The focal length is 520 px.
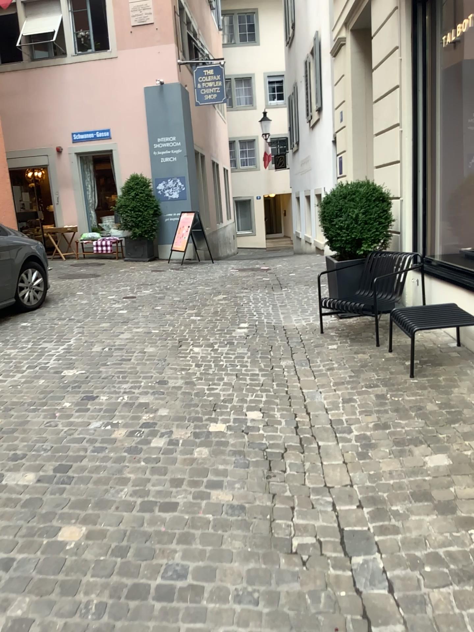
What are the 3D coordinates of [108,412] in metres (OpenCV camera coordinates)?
(-0.85, 0.69, 3.49)

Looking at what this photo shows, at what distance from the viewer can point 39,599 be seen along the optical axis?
192cm

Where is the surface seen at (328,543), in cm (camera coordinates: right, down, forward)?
(39, 100, 224)

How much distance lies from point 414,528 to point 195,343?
2.97 metres

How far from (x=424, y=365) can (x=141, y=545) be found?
270cm

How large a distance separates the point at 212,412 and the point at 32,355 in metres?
2.00

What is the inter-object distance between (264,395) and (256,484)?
1.13 meters

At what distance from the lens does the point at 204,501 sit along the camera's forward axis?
2.53 m

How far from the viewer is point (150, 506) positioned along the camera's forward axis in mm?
2484

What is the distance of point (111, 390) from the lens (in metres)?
3.86

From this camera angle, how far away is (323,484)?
2.67 m

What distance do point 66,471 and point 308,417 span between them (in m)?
1.52

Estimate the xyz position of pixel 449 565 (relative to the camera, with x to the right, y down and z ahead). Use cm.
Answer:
(83, 100, 205)

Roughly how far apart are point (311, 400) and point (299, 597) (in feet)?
5.83

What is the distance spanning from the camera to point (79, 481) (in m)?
2.69

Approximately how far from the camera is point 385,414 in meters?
3.33

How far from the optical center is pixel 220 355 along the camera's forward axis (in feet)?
15.1

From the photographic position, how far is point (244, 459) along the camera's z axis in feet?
9.57

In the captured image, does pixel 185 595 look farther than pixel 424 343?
No
